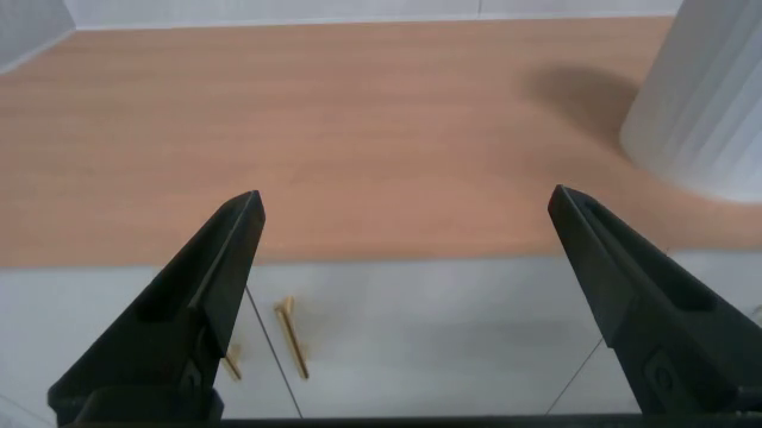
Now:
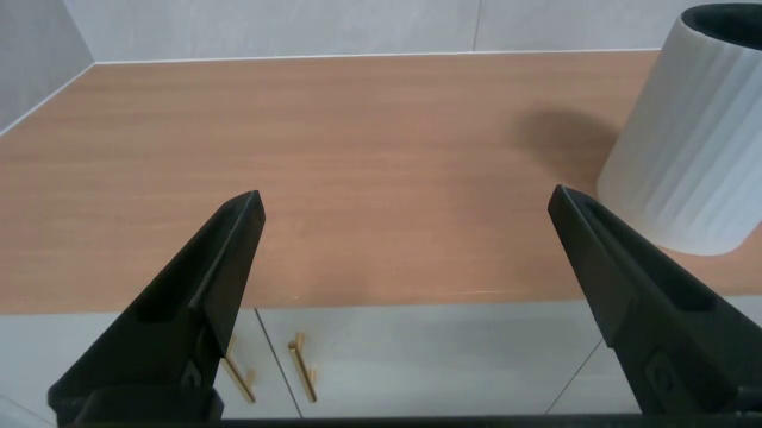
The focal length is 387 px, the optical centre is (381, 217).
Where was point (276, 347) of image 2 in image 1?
[262, 311]
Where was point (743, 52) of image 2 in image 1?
out of view
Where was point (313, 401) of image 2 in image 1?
[305, 378]
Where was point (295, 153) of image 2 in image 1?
[287, 108]
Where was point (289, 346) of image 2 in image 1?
[276, 309]
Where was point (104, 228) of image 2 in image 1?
[71, 181]
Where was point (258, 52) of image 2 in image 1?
[251, 18]
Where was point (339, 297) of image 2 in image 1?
[333, 248]
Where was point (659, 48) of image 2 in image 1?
[673, 14]
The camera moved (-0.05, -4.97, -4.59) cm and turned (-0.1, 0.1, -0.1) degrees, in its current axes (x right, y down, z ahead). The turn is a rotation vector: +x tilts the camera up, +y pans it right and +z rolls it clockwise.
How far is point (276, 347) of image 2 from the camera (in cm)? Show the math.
In image 1: (262, 311)
Lens distortion: small
With the camera's turn undone = (262, 311) rotated by (0.1, -0.1, 0.1) degrees = (261, 310)
Disparity in y = 310 - 347 = -37 px
Pixels from centre = 310 - 217 = 93 px
Depth = (focal length * move down - pixels from centre * move ahead) / disparity = (387 * (-4.97) - 93 * (-4.59)) / (-37) = (-1923.39 - (-426.87)) / (-37) = -1496.52 / (-37) = 40.4 cm
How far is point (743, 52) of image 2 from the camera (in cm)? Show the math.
In image 1: out of view, so can't triangulate
Depth: about 27.2 cm
